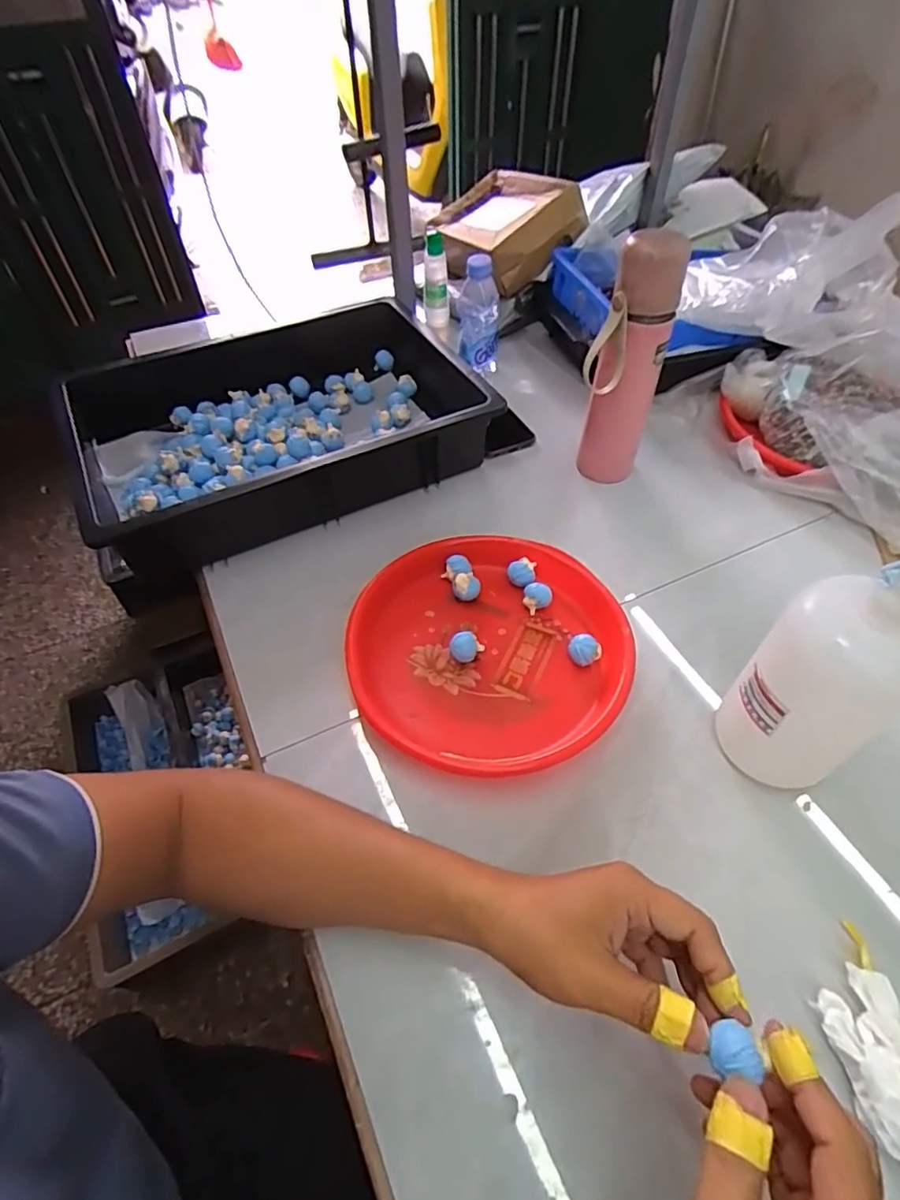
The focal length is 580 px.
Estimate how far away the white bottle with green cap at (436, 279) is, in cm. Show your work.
Opposite edges: (436, 230), (436, 329)
Physical size: about 15.4 cm
Size in the image = 329 - 230 = 99 px
Distance from the camera = focal length * physical size / size in the image = 580 * 15.4 / 99 = 90.2 cm
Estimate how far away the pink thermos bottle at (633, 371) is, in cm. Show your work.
Opposite edges: (661, 228), (591, 480)
Physical size: about 28.1 cm
Size in the image = sqrt((661 - 591)^2 + (480 - 228)^2) = 262 px
Distance from the camera = focal length * physical size / size in the image = 580 * 28.1 / 262 = 62.2 cm
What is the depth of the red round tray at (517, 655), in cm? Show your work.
Opposite edges: (345, 655), (636, 655)
Physical size: about 27.2 cm
Size in the image = 636 - 345 = 291 px
Distance from the camera = focal length * physical size / size in the image = 580 * 27.2 / 291 = 54.2 cm
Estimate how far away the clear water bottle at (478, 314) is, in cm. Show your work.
Opposite edges: (479, 254), (479, 373)
Physical size: about 16.5 cm
Size in the image = 373 - 254 = 119 px
Distance from the camera = focal length * physical size / size in the image = 580 * 16.5 / 119 = 80.4 cm
